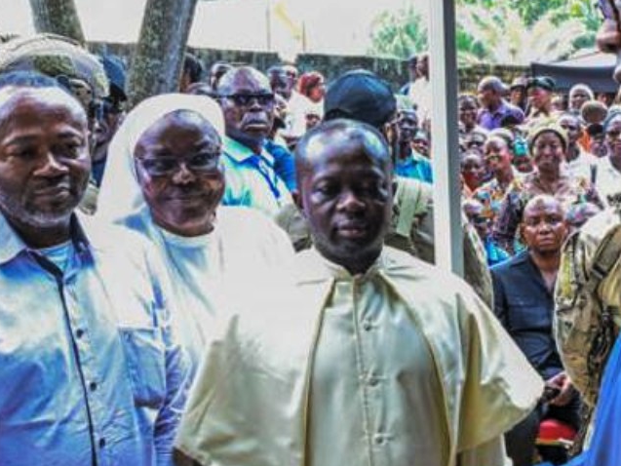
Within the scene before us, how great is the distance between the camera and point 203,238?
456cm

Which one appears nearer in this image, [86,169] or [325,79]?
[86,169]

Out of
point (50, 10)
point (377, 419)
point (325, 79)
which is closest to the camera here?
point (377, 419)

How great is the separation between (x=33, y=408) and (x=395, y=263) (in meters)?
1.11

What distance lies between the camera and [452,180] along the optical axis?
4365 millimetres

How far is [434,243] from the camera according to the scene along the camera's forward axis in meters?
5.44

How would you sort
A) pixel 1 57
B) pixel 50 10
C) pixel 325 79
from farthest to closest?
1. pixel 325 79
2. pixel 50 10
3. pixel 1 57

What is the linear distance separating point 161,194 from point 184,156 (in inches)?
6.1

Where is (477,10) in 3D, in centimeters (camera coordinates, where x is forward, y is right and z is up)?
(6499, 830, 1102)

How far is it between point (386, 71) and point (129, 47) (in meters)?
6.77

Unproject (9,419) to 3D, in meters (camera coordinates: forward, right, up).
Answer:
(3.32, -0.77, -0.48)

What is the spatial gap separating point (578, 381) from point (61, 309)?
240cm

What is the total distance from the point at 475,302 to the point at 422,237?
2.00m

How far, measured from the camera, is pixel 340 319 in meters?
3.62

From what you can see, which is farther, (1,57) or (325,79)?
(325,79)

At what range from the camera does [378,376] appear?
3.52m

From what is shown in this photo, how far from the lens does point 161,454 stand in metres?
3.63

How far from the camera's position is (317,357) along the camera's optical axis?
11.6 feet

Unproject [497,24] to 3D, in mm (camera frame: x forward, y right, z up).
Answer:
(65355, 9375, 10370)

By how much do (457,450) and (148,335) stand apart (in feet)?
3.04

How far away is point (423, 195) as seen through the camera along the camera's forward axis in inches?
227

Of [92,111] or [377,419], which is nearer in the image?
[377,419]

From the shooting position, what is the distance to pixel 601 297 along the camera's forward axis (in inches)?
195
